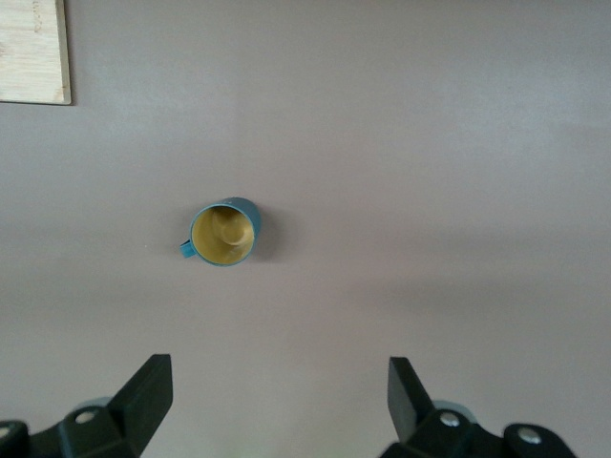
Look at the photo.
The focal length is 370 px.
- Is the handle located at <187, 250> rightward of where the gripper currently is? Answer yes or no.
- No
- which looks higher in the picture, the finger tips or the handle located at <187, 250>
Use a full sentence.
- The handle located at <187, 250> is higher in the picture.
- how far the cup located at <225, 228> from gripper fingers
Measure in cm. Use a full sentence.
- Measured from the fingertips, the cup located at <225, 228> is 41.7 cm away.
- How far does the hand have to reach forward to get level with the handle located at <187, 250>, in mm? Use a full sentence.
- Only counting the approach direction, the handle located at <187, 250> is forward of the fingertip plane by 367 mm.
